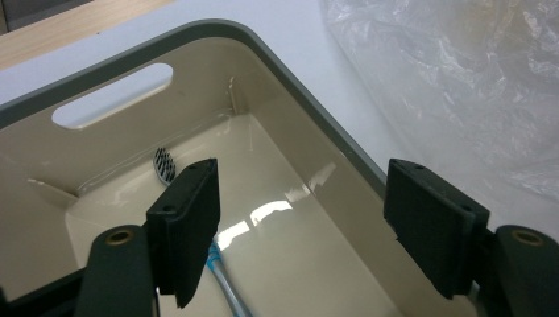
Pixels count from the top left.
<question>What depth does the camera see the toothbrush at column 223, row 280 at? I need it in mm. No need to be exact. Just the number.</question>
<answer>192</answer>
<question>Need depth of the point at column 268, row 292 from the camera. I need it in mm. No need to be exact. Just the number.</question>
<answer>193</answer>
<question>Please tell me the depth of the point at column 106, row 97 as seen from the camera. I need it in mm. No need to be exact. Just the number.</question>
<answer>276</answer>
